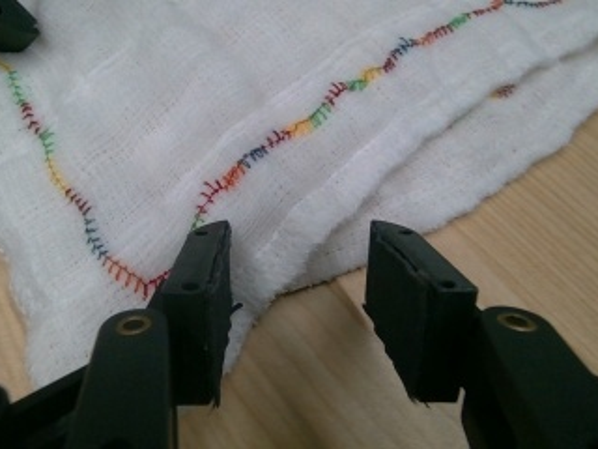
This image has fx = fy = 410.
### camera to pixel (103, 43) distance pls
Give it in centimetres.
13.4 cm

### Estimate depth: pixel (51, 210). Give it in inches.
3.6 in

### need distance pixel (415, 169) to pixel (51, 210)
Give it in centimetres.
11.1 cm

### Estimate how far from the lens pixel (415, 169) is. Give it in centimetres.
14.1 cm

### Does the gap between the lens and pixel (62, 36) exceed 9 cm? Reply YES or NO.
YES

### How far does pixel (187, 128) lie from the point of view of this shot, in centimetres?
12.5 cm

